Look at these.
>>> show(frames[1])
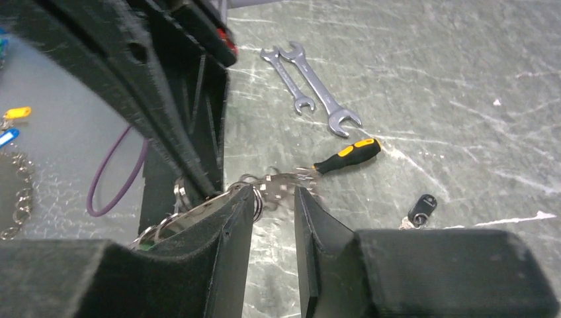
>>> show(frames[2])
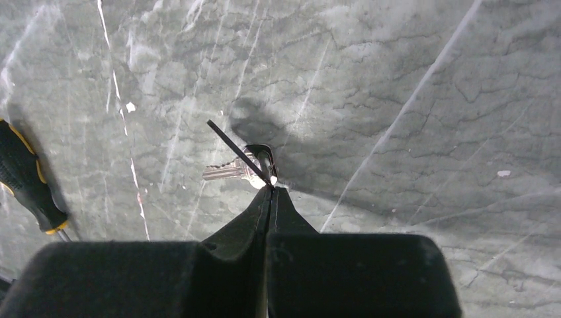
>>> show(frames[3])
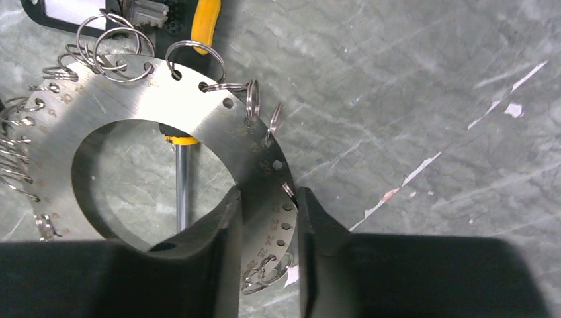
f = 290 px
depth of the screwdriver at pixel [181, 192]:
15.2 centimeters.
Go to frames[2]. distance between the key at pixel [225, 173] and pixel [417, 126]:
10.6 centimeters.
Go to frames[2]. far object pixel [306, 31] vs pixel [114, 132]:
Pixel [114, 132].
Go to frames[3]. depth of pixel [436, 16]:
12.4 centimeters.
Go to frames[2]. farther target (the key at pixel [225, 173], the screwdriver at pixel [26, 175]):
The screwdriver.
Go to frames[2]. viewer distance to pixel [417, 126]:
12.4 centimeters.
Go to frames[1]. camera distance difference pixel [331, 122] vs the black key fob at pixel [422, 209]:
7.1 centimeters.
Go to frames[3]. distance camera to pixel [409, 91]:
13.4 centimeters.
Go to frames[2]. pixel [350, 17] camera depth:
11.7 centimeters.
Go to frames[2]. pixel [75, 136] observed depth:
21.1 centimeters.
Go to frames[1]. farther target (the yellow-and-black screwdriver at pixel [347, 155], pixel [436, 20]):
Pixel [436, 20].
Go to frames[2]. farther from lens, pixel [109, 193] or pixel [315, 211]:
Pixel [109, 193].
